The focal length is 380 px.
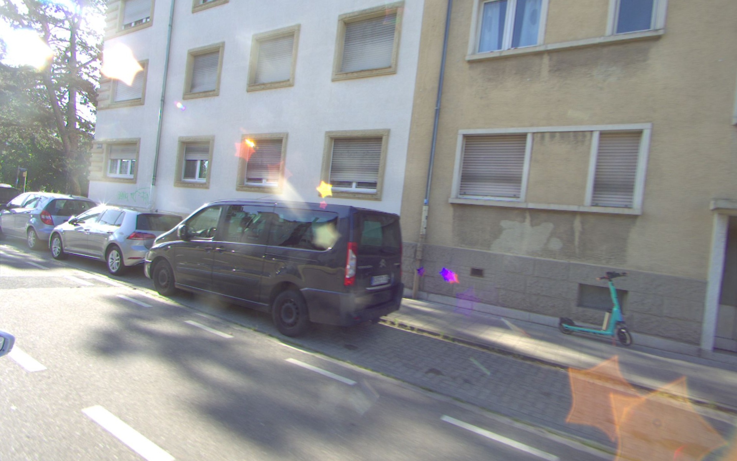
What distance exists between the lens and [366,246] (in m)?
5.23

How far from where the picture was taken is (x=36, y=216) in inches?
419

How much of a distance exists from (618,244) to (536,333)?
88.7 inches

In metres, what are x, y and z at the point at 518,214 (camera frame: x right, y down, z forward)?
(3.11, -0.52, 7.95)

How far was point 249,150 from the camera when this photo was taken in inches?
489

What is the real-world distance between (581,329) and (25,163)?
56.9 metres

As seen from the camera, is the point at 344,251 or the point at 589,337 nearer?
the point at 344,251

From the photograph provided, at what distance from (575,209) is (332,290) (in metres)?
5.15

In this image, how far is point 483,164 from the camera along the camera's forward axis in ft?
28.2

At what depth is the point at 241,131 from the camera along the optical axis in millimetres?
12454

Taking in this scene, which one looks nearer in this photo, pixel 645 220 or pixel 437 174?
pixel 645 220

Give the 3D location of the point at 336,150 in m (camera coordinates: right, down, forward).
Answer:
(-0.93, -2.43, 10.58)

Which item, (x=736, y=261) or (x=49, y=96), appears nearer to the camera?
(x=736, y=261)

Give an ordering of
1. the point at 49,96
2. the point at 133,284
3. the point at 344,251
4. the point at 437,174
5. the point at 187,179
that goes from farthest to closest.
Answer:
the point at 49,96 > the point at 187,179 > the point at 437,174 > the point at 133,284 > the point at 344,251

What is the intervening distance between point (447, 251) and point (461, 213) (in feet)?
2.96

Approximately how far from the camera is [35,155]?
149 feet

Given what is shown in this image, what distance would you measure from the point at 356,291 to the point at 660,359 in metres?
4.99

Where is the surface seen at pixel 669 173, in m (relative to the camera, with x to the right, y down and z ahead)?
(5.31, -1.15, 6.72)

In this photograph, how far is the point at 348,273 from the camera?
16.6 feet

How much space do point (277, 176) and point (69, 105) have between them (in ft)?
77.5

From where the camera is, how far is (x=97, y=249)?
28.0 ft

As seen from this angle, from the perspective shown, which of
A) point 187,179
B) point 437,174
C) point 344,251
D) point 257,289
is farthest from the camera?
point 187,179

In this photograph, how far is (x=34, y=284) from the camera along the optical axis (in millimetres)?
6588
